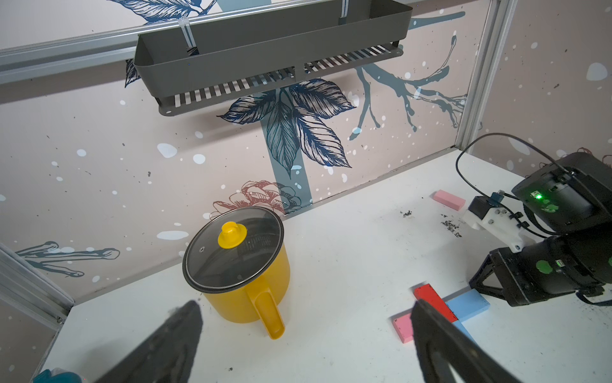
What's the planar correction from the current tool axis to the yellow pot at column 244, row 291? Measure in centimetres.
Left by 9 cm; down by 18 cm

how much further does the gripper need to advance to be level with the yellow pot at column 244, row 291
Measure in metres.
About 0.15 m

